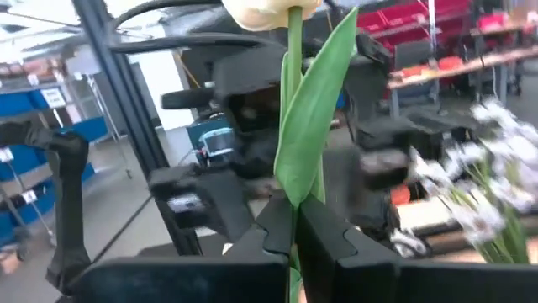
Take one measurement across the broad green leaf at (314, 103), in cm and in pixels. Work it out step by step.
Real size ~ 1.4 cm
Endpoints: (293, 98), (334, 109)
Size in pixels = sqrt((334 - 293)**2 + (109 - 98)**2) = 42 px
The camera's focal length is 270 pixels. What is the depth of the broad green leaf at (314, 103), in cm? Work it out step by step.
Distance = focal length * real size / size in pixels = 270 * 1.4 / 42 = 9.0 cm
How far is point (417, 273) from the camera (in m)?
0.035
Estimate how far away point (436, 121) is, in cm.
213.1
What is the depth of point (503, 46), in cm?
305.4
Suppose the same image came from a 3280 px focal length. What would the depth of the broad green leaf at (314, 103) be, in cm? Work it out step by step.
Distance = focal length * real size / size in pixels = 3280 * 1.4 / 42 = 109.3 cm
